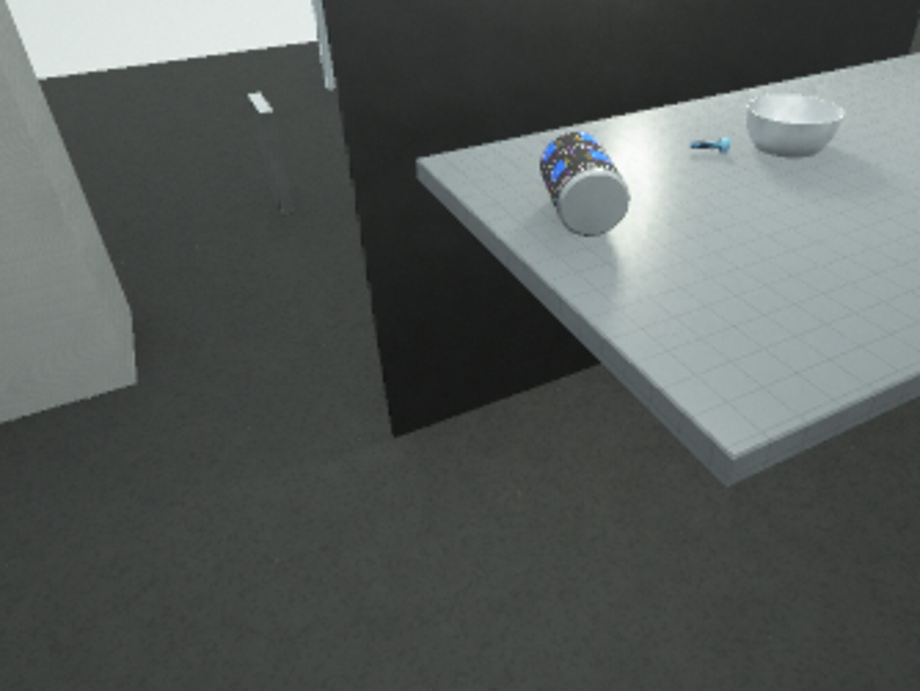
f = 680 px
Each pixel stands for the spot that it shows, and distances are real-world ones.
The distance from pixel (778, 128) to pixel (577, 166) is 31 centimetres.
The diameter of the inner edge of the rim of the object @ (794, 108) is 11 centimetres.
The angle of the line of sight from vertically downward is 52 degrees.
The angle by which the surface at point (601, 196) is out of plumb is 0 degrees.
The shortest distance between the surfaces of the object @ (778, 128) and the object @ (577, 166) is 22 centimetres.
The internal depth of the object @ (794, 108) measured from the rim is 5 centimetres.
